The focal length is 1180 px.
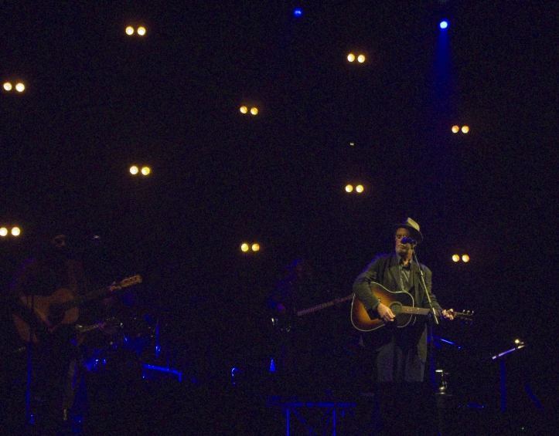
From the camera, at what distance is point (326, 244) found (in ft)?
54.2

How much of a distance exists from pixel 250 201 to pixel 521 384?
435cm

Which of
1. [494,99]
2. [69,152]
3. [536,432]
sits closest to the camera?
[536,432]

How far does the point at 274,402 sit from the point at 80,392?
157 inches

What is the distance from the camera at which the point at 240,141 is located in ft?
51.1

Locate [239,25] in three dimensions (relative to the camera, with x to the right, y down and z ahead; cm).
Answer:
(-52, -248, 1527)

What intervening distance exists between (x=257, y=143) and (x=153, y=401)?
701 cm

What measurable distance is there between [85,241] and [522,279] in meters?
5.89

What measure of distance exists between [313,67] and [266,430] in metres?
7.03

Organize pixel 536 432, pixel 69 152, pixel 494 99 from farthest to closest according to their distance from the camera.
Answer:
pixel 494 99
pixel 69 152
pixel 536 432

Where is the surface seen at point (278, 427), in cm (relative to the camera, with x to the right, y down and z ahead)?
(-1, 195, 1095)

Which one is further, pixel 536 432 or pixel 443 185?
pixel 443 185

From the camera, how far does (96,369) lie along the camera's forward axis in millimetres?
13602

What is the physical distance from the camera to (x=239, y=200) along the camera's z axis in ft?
51.2

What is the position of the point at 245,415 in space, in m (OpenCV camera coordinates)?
(-0.28, 1.64, 9.82)

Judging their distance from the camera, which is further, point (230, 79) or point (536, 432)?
point (230, 79)

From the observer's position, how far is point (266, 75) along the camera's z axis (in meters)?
15.6

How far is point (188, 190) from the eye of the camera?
15164mm

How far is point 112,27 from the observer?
14.3 metres

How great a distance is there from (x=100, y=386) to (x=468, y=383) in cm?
556

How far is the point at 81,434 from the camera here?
9469 millimetres

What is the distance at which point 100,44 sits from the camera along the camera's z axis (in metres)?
14.2

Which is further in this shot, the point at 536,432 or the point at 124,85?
the point at 124,85
